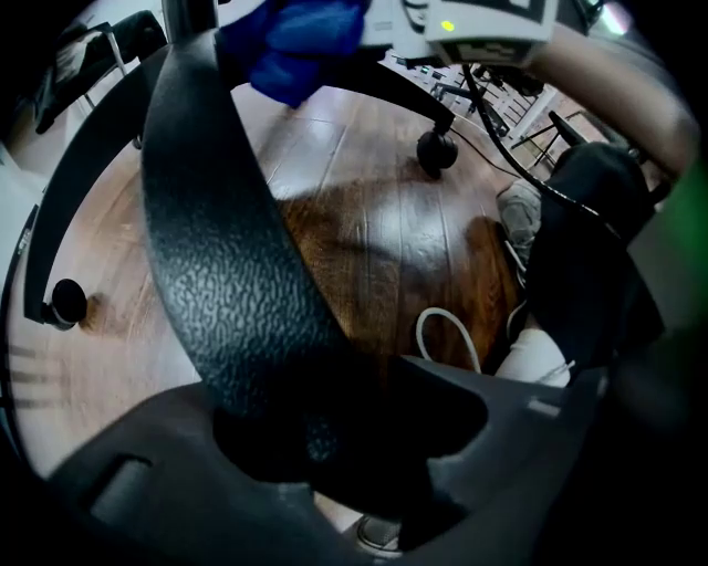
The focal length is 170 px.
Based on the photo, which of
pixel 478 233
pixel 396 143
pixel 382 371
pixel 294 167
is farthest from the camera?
pixel 396 143

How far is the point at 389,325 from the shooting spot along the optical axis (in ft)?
0.48

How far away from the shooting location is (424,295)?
0.529 feet

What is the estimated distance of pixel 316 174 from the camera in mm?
192

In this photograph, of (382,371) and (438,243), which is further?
(438,243)

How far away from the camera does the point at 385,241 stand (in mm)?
175

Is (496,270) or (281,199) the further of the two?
(496,270)

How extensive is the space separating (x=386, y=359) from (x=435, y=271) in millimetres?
108

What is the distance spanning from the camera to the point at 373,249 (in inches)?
6.64

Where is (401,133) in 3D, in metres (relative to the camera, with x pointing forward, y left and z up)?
(0.281, -0.106, 0.309)

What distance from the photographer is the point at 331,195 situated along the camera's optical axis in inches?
7.23

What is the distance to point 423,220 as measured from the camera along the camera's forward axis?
0.20 metres

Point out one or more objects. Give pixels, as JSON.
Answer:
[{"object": "white shoe", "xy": [532, 359]}]

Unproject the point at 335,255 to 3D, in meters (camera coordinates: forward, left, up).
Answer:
(0.158, 0.015, 0.021)

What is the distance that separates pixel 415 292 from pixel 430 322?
34mm

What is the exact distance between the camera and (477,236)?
212 mm

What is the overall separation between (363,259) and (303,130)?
0.26 m

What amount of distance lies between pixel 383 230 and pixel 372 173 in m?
0.10
